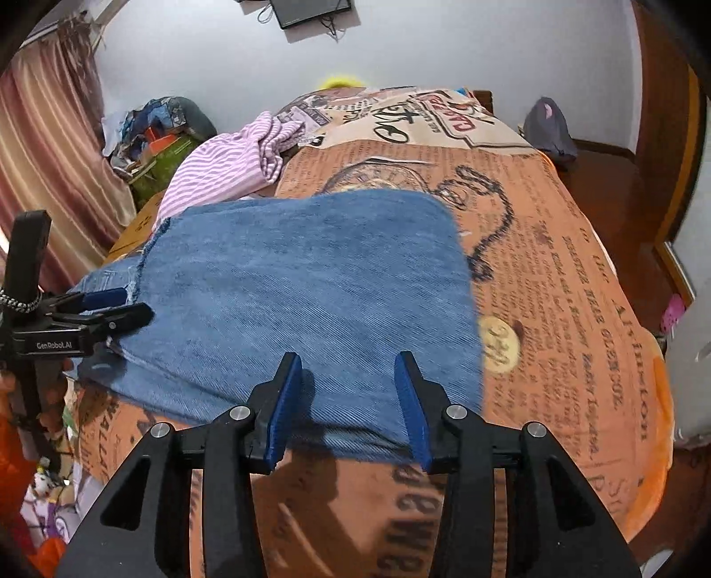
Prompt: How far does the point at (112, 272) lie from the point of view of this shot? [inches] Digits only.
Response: 12.3

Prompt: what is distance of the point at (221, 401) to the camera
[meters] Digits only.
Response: 0.126

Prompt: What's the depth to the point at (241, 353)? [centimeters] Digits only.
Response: 13.7

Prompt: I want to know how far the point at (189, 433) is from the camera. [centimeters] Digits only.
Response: 6.8

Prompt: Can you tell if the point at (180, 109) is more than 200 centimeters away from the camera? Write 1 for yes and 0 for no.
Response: 0

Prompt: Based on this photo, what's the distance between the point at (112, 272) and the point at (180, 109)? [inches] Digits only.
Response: 62.6

